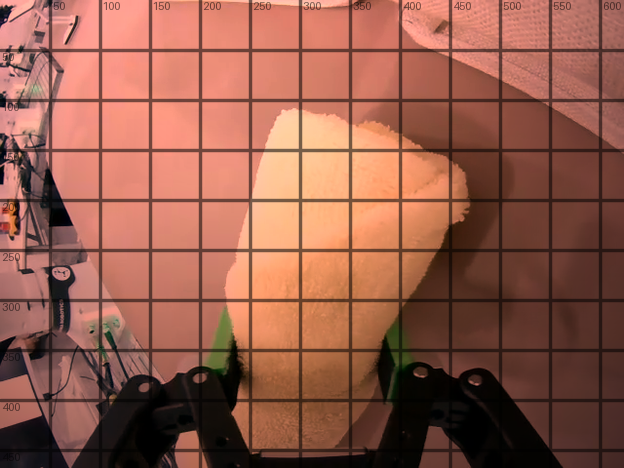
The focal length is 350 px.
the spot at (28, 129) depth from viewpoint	111.4 centimeters
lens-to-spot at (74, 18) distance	106.1 centimeters
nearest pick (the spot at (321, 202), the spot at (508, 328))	the spot at (321, 202)
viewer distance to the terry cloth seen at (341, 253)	11.2 centimeters
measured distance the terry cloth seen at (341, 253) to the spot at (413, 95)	9.6 centimeters
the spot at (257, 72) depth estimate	21.3 centimeters
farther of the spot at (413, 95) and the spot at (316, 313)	the spot at (413, 95)
